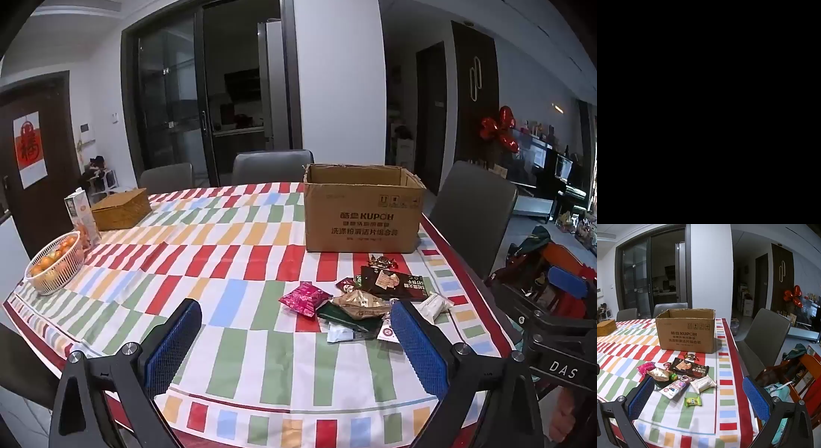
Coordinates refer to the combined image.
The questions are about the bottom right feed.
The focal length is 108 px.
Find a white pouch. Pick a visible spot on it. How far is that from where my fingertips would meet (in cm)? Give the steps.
Where the fingertips would meet: at (699, 373), depth ≈ 12.9 cm
White pouch: at (704, 383), depth ≈ 28.2 cm
Ahead = object depth - fingertip depth = 28.2 - 12.9 = 15.3 cm
Right of the fingertips ≈ 1.4 cm
Down from the fingertips ≈ 7.3 cm
Total distance = sqrt(ahead^2 + right^2 + down^2) = sqrt(15.3^2 + 1.4^2 + 7.3^2) = 17.0 cm
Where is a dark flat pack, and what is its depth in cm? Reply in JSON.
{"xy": [690, 368], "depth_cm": 34.2}
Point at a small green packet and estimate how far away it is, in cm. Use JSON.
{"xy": [693, 401], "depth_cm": 24.3}
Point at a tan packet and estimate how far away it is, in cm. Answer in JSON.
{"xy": [659, 374], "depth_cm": 27.1}
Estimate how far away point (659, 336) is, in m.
0.436
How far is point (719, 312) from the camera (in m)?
1.563
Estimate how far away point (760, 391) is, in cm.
7.3
